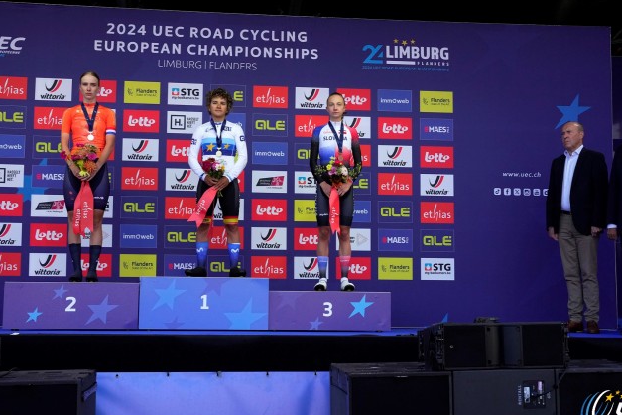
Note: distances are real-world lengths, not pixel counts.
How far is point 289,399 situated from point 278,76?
3981 mm

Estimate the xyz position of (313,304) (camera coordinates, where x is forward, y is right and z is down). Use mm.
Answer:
(5434, 20, 664)

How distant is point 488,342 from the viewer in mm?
4027

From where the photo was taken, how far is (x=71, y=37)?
24.7ft

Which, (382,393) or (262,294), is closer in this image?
(382,393)

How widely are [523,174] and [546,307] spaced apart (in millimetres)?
1332

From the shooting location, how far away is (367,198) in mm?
7744

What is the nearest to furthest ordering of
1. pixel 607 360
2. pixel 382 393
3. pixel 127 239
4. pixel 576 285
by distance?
pixel 382 393 → pixel 607 360 → pixel 576 285 → pixel 127 239

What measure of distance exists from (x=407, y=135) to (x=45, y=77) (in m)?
3.56

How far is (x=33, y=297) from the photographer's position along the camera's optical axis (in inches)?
203

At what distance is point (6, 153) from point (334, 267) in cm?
328

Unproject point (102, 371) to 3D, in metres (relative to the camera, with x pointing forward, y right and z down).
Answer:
(4.69, -1.24, 0.98)

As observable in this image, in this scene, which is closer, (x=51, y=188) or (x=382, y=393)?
(x=382, y=393)

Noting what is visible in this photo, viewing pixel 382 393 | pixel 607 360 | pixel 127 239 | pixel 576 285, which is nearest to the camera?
pixel 382 393

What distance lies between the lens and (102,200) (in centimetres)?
600

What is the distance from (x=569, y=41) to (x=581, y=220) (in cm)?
272

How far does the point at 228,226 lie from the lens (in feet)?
19.5

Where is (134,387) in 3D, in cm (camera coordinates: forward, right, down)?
(455, -102, 104)

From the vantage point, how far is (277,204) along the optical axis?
768cm

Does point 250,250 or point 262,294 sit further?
point 250,250

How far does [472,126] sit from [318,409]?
13.7 ft

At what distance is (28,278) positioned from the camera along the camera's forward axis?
727 cm

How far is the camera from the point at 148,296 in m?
5.21
